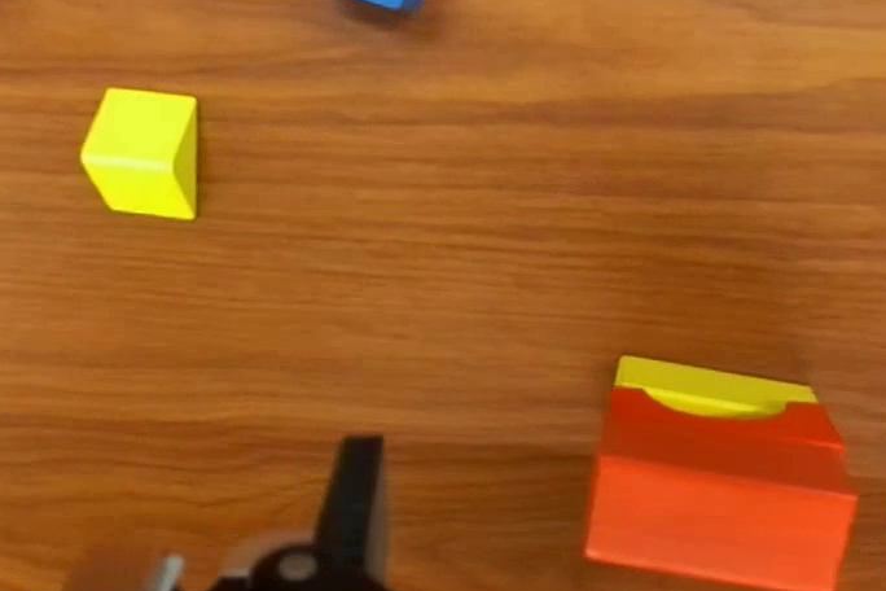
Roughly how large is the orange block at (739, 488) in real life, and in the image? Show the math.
Real span ≈ 6.3 cm
Edges: (595, 466), (854, 506)
Span in the image = √((854 - 595)² + (506 - 466)²) = 262 px
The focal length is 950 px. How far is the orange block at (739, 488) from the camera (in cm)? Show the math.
Distance from the camera = focal length × real span / span in the image = 950 × 6.3 / 262 = 22.8 cm
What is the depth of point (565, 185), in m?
0.302
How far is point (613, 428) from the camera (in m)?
0.255
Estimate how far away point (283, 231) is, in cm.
31.8
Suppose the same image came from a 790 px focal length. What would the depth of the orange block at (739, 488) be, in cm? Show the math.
Distance from the camera = focal length × real span / span in the image = 790 × 6.3 / 262 = 19.0 cm
